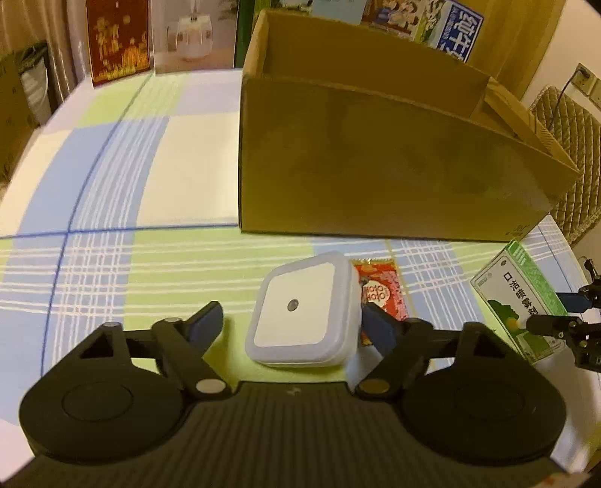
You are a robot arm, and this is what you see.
Checking the point at (x=384, y=17) against the point at (x=282, y=374), the farther from the camera turns out to be the point at (x=384, y=17).
The actual distance between the point at (x=444, y=279) and the point at (x=384, y=17) is close to 474 mm.
The point at (x=222, y=27) and the white night light located at (x=304, y=315) are 426 mm apart.
From the viewpoint of this photo, the point at (x=62, y=332) is 145 mm away.
Ranking the white night light located at (x=304, y=315) and the point at (x=327, y=12) by depth, the farther comes out as the point at (x=327, y=12).
Along the camera's viewing axis, the point at (x=222, y=27) is 330 mm out.
Of the two, the point at (x=313, y=38) and the point at (x=444, y=279), the farther is the point at (x=313, y=38).
The distance of the point at (x=313, y=38) from the point at (x=327, y=12) is about 153 mm.
